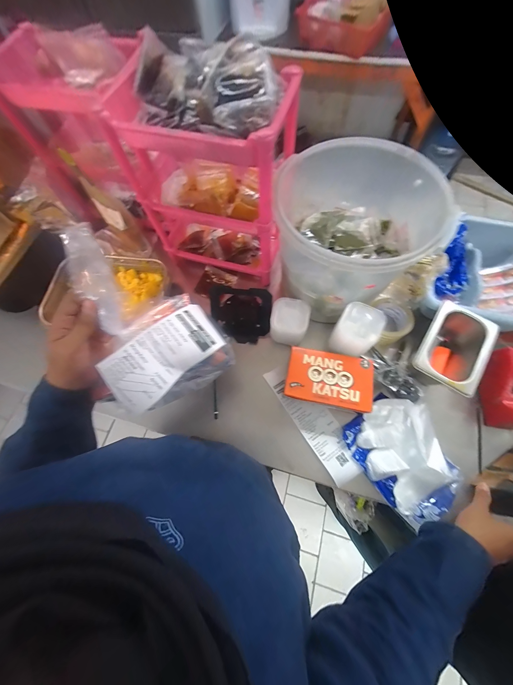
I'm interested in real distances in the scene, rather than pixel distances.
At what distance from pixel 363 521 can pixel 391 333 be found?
61.8cm

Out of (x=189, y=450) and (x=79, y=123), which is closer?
(x=189, y=450)

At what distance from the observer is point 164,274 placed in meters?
0.63

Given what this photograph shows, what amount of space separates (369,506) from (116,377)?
0.85 m

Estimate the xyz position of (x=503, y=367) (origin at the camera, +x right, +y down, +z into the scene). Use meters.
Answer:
(0.498, 0.050, 0.480)

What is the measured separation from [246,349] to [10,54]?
2.487 ft

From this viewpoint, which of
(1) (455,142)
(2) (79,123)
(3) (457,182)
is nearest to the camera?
(2) (79,123)

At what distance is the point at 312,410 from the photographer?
529 millimetres

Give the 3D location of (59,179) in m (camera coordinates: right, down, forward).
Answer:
(-0.460, -0.380, 0.557)

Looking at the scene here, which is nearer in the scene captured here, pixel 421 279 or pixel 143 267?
pixel 421 279

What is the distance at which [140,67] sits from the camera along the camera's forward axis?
395mm

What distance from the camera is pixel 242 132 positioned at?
0.35 meters

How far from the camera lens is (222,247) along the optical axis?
0.65m

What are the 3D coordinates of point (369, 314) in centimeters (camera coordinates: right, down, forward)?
(22.4, -5.6, 47.2)

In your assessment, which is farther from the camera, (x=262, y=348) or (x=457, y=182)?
(x=457, y=182)

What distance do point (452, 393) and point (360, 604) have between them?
1.538ft

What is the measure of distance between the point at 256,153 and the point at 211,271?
0.34 m

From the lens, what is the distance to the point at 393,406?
0.49 m

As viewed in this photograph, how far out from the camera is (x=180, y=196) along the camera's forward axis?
0.54m

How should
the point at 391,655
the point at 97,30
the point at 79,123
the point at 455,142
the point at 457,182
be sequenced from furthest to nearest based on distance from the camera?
1. the point at 457,182
2. the point at 455,142
3. the point at 79,123
4. the point at 97,30
5. the point at 391,655

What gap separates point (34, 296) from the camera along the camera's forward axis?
609 millimetres

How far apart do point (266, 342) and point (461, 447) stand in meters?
0.48

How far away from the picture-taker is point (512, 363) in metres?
0.47
